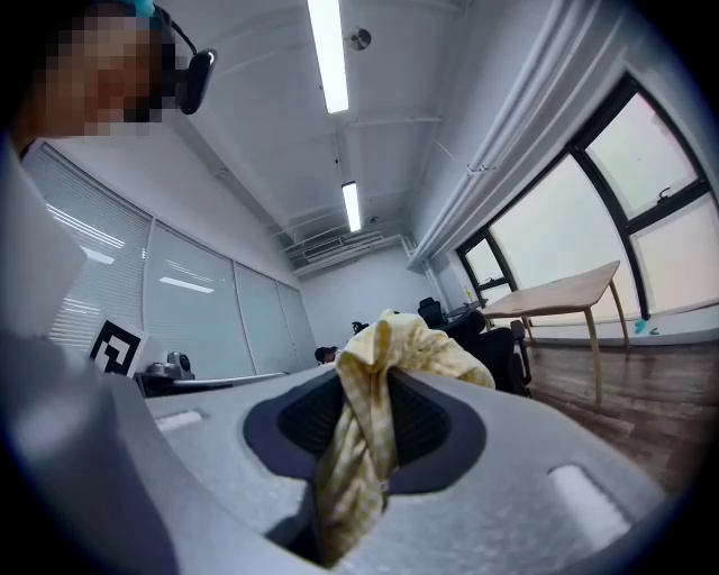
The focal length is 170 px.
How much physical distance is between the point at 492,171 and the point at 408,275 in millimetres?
3187

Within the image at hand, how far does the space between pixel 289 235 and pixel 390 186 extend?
2428mm

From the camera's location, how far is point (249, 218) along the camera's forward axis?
2730 millimetres

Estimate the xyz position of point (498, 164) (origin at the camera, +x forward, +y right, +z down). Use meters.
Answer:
(1.263, 1.406, -1.246)

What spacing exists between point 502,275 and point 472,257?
776 millimetres

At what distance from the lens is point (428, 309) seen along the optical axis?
3.773 m

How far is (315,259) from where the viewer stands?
161.18 inches

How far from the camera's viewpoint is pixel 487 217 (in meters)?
2.016

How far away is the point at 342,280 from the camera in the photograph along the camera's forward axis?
4.404m

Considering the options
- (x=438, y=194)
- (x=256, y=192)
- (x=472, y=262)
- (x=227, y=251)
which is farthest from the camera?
(x=472, y=262)

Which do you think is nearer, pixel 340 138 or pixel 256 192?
pixel 340 138

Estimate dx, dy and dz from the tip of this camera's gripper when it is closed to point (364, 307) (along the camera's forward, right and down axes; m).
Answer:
(4.109, 0.052, 0.520)

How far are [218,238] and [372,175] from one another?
2.676 meters

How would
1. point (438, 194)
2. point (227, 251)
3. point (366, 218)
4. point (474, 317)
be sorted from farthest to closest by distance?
1. point (366, 218)
2. point (438, 194)
3. point (227, 251)
4. point (474, 317)

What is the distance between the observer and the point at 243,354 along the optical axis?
5.296 ft

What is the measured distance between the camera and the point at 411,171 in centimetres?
289.3

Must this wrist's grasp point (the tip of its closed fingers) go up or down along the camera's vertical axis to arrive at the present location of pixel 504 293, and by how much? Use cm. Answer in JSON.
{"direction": "down", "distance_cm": 10.9}

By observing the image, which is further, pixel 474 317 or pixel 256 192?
pixel 256 192

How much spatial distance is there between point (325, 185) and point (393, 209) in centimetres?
191.5

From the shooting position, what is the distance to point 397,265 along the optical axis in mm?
4443

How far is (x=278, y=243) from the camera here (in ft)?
12.495

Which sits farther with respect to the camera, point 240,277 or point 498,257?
point 498,257

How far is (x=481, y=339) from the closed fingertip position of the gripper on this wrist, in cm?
75.9

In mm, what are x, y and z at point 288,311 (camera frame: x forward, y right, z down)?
(3174, -1473, 541)

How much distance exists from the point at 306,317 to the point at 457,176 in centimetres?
417.5

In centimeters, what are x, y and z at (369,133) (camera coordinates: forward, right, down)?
(195.9, 9.0, -216.8)

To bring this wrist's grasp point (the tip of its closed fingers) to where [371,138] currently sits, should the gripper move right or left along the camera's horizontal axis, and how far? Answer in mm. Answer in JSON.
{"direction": "right", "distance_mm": 133}
